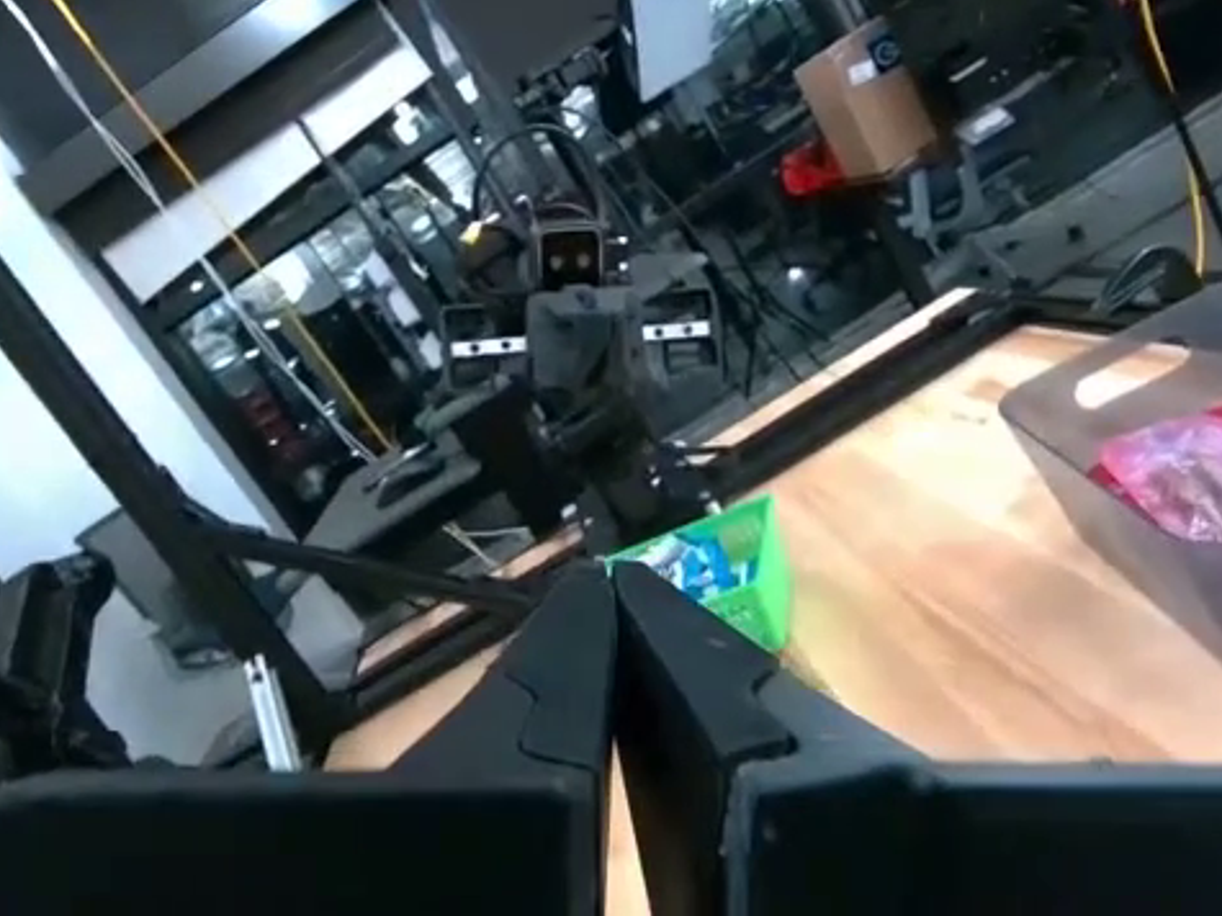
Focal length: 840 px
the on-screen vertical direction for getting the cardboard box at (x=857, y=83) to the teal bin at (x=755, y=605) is down
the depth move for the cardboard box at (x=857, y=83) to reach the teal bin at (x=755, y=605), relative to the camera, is closer
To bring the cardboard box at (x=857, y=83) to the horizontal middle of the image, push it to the left.
